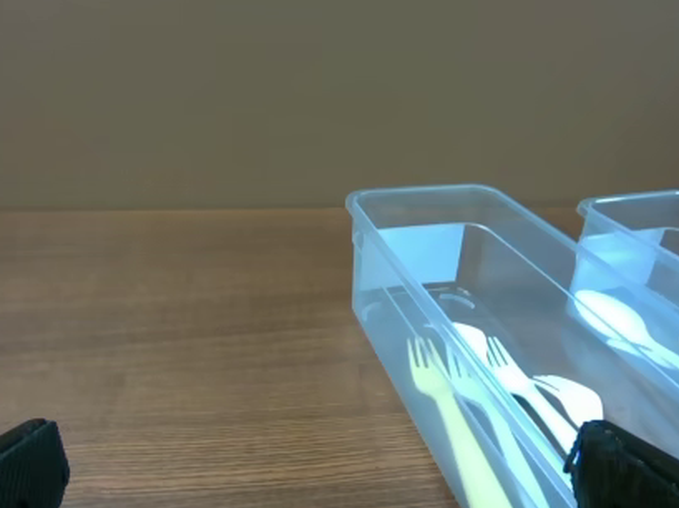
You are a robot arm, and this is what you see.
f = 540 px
I need the approach-axis distance from the fingertips to the fork container at (464, 261). Use cm.
It's 35.2 centimeters.
How far does the fork container at (464, 261) sit to either side of the jaws (cm)?
Roughly 12.4 centimeters to the right for the fork container at (464, 261).
